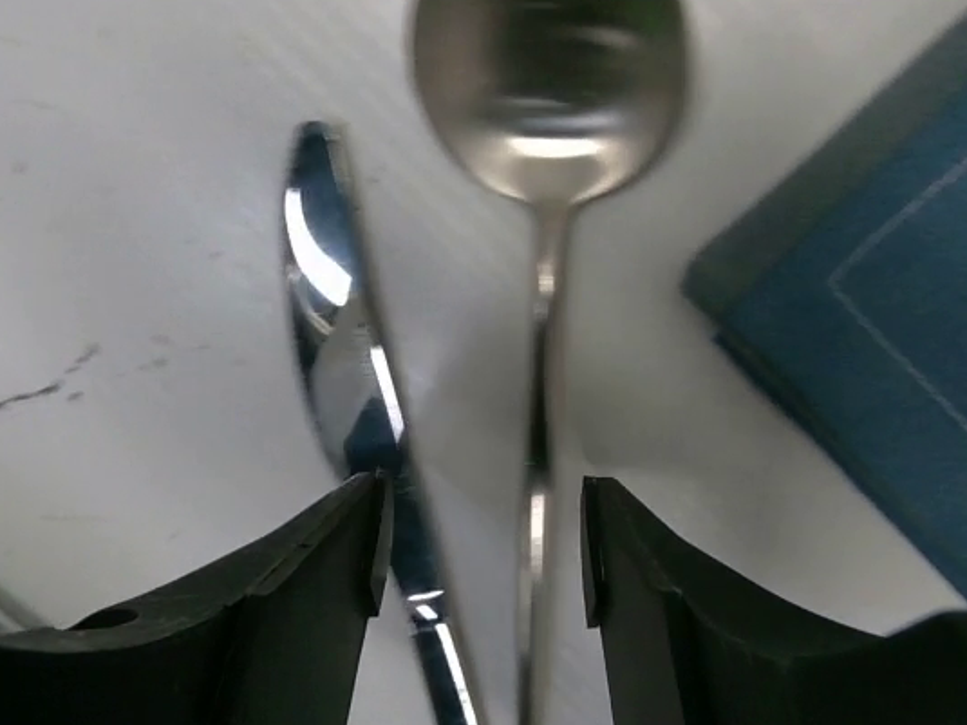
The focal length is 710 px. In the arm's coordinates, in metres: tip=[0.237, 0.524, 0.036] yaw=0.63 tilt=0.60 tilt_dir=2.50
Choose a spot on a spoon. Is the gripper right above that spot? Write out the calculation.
Spoon: pixel (550, 73)
Going straight down, the gripper lands at: (498, 467)
Error right in the picture ≈ 0.014 m
Error up in the picture ≈ 0.080 m
Picture right, in the arm's axes = (cos(yaw), sin(yaw)) = (cos(0.63), sin(0.63)) = (0.808, 0.589)
Picture up, in the arm's axes = (-sin(yaw), cos(yaw)) = (-0.589, 0.808)
Move = error right × picture right + error up × picture up = 0.014 × (0.808, 0.589) + 0.080 × (-0.589, 0.808) = (-0.036, 0.073) m
Goal = tip + move = (0.237, 0.524) + (-0.036, 0.073) = (0.201, 0.597) m
Length of the move = √((-0.036)² + 0.073²) = 0.081 m
Lined up (within 0.02 m)? 0.081 ≥ 0.02, so no
